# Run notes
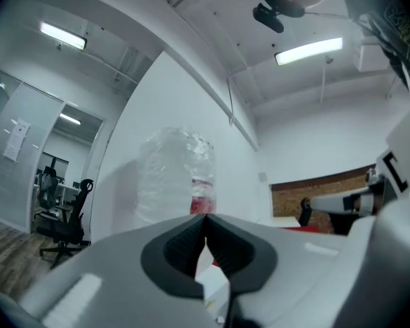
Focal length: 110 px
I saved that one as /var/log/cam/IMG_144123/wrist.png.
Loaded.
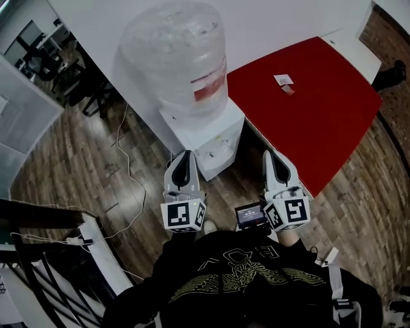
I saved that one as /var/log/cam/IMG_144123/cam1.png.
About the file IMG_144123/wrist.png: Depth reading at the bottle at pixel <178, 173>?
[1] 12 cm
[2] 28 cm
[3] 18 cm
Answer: 2
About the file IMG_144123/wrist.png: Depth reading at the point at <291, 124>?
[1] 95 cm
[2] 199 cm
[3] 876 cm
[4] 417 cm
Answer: 2
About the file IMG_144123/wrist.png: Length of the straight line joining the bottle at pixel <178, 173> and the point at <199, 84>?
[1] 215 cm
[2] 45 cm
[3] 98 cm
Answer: 3
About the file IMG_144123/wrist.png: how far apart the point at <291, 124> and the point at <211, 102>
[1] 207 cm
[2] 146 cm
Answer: 1
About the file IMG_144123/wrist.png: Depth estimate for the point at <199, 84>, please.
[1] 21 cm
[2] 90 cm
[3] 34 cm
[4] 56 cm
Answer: 2
